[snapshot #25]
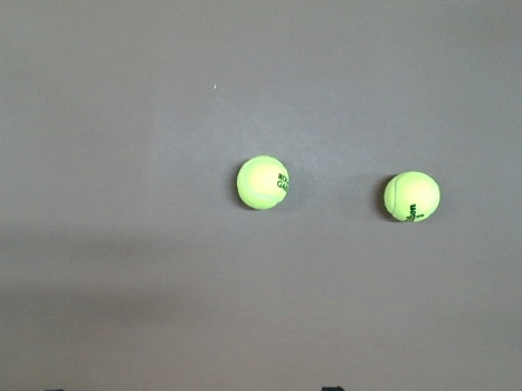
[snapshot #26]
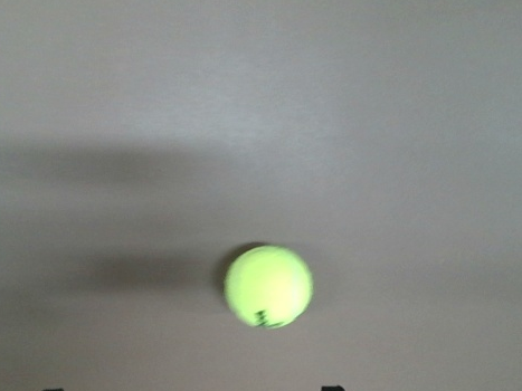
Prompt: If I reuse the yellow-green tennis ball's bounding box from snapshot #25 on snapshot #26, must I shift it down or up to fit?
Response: down

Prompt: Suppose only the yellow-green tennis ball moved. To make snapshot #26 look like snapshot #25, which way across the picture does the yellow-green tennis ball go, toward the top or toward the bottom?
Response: toward the top

